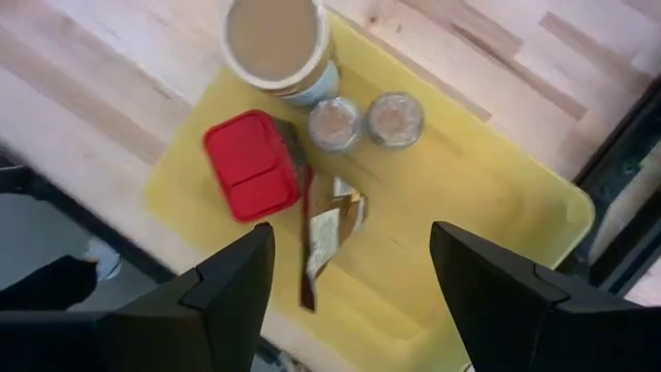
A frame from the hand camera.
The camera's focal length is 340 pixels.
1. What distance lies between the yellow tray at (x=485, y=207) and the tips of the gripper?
That's about 20.5cm.
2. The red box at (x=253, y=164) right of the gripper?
no
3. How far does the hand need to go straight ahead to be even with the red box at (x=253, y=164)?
Approximately 10.5cm.
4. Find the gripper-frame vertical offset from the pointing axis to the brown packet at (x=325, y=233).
Go 4.6cm down.
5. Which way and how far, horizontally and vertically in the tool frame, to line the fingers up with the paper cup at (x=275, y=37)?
Move the gripper 3.8cm left and 6.6cm up.
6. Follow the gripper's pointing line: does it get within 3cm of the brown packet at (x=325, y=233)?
no
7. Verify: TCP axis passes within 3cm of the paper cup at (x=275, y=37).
no
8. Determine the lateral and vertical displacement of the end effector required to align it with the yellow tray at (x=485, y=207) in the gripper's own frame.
It's 11.9cm right and 5.9cm down.
